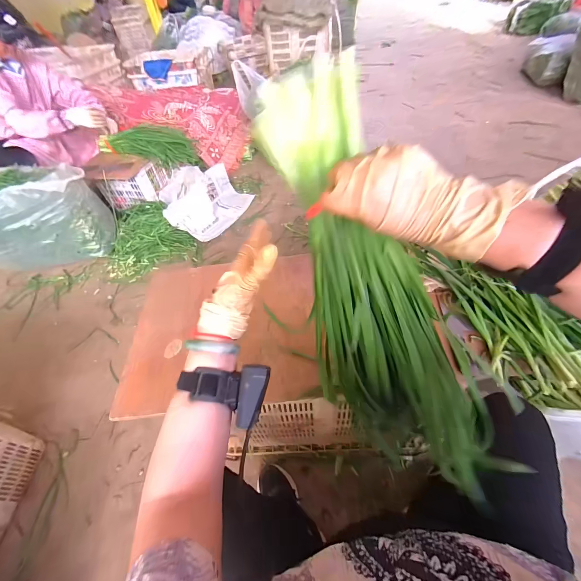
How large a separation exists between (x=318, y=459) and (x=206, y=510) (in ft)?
1.96

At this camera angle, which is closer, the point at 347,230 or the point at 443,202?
the point at 443,202

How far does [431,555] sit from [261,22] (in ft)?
8.55

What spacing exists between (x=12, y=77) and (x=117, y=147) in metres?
0.47

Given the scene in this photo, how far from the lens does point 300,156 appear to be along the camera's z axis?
320 mm

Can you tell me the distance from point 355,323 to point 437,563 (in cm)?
23.3

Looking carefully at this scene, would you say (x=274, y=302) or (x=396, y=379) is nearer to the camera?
(x=396, y=379)

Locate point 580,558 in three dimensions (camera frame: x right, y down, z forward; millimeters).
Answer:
(655, 605, 624)

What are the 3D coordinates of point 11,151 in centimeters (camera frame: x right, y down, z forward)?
(-147.4, -73.3, 145.9)

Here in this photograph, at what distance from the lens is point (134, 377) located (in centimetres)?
61.0

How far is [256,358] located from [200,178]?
1.29 meters

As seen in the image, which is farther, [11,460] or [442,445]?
[11,460]

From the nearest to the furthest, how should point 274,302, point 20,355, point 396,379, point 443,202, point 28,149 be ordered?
point 443,202 < point 396,379 < point 274,302 < point 20,355 < point 28,149

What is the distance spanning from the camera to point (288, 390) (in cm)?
55.2

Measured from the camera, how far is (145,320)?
2.169 feet

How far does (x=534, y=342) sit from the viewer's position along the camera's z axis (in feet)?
1.79

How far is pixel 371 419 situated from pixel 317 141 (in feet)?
1.31

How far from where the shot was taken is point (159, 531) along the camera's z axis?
0.26m

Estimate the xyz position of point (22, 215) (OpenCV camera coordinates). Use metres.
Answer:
(-1.097, -0.309, 1.134)

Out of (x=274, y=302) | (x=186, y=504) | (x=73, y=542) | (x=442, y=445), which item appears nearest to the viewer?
(x=186, y=504)

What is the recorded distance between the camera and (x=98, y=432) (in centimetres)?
89.2

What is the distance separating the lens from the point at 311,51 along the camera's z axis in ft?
6.23

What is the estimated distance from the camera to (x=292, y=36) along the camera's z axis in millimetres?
1835
